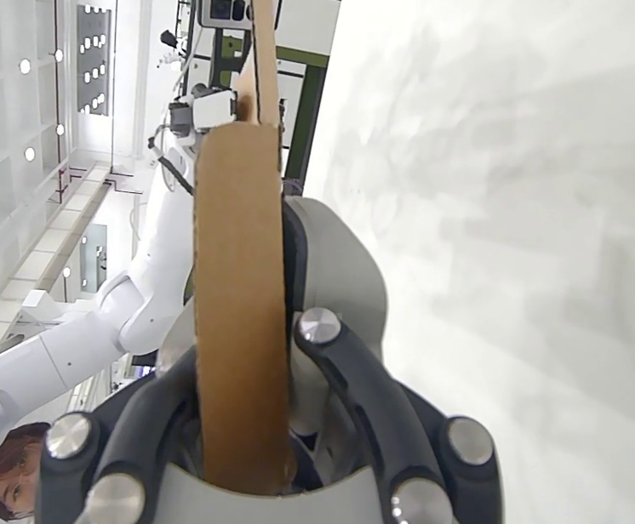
Q1. How far away does the surface at column 349, row 153 sit from the point where this was shot in centimeters? Digits only.
A1. 50.6

Q2. Q: distance between the surface at column 342, row 108 and the surface at column 335, row 377 in centimeters? Digits only.
A2. 50.4

Q3. How far away from the viewer does the surface at column 60, row 131 sit in centimeters? Digits only.
A3. 564.5

Q4. How far is the surface at column 444, row 367 from me, looking through this camera in centimeters? Digits only.
A4. 32.2

Q5. is the camera less than 800 cm away from the surface at column 44, row 11
A5. yes

Q6. Give me the depth of the surface at column 342, row 108. Report lengths in centimeters. Digits only.
A6. 52.9

Q7. camera to the surface at column 20, row 98 distance pls
Report lengths in centimeters. Digits only.
A7. 508.6

